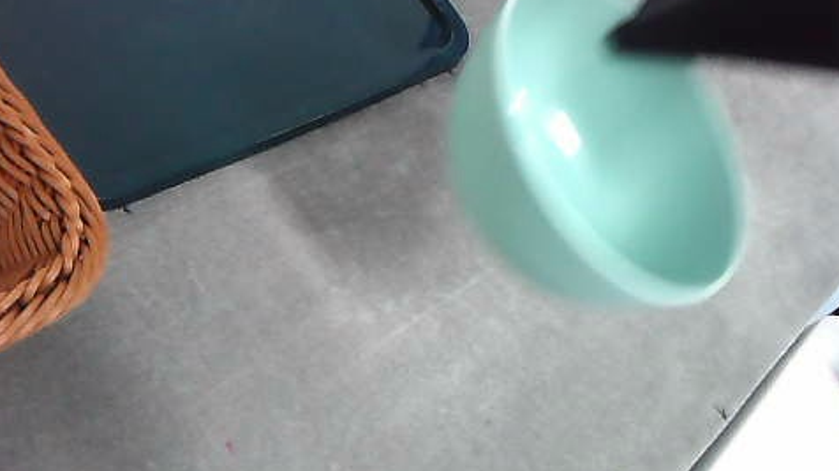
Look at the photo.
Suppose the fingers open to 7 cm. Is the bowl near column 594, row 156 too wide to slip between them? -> yes
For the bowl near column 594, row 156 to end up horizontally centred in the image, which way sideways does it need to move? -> left
